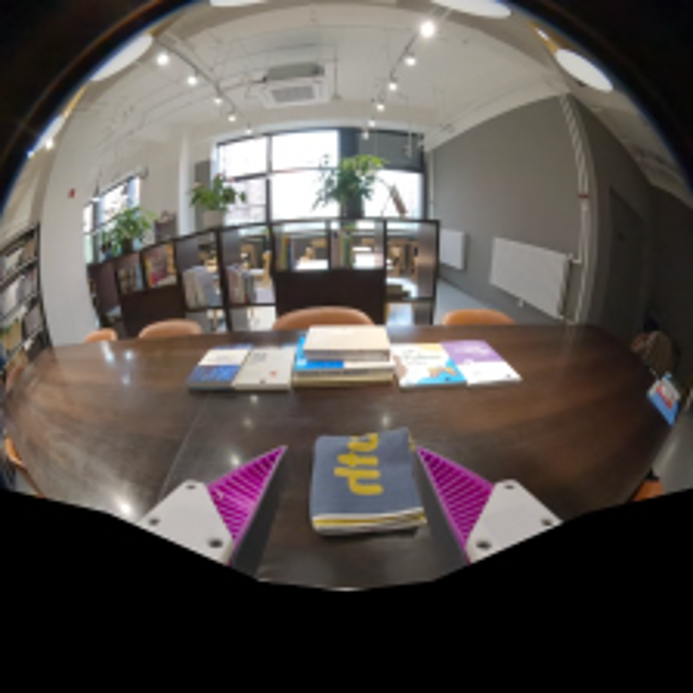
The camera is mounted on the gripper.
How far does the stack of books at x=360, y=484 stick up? approximately 5.1 cm
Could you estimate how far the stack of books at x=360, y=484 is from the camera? approximately 37.6 cm
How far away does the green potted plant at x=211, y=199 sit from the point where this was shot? approximately 165.7 cm
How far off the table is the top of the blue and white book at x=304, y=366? approximately 5.7 cm
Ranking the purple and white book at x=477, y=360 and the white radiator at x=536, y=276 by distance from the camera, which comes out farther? the white radiator
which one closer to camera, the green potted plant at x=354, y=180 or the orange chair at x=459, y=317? the orange chair
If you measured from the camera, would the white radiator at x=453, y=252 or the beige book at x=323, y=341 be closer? the beige book
